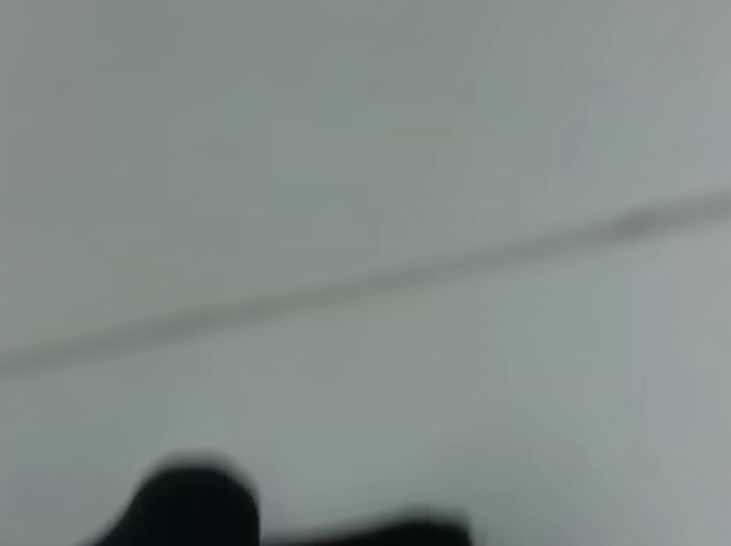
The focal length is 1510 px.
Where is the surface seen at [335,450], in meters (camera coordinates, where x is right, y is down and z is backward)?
(-0.007, 0.044, -0.372)

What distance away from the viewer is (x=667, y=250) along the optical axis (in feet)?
1.19

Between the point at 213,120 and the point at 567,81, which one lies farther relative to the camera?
the point at 213,120

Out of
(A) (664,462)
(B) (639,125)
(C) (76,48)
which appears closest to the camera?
(A) (664,462)

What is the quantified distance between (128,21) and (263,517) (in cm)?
29.7

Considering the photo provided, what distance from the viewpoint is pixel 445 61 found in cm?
46.9

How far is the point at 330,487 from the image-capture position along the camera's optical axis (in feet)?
1.20

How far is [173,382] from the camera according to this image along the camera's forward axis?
0.42 metres

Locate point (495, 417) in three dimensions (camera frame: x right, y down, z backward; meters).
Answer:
(0.030, 0.034, -0.353)

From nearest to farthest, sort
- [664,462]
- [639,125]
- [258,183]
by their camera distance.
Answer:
1. [664,462]
2. [639,125]
3. [258,183]

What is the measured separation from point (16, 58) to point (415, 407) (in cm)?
33.9

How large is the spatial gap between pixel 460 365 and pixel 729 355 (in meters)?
0.07

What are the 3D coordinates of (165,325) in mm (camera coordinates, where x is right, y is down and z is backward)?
(-59, 16, -447)

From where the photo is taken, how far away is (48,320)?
483mm

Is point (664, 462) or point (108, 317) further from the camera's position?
point (108, 317)

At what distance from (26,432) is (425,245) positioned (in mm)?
134

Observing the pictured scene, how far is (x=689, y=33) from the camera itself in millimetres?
417

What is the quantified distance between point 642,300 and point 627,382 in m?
0.03

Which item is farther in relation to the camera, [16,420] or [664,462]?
[16,420]

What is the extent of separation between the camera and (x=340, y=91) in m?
0.49

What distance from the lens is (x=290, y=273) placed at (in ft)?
1.42

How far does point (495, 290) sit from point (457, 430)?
0.144 ft

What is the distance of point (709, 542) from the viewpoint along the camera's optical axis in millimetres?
301
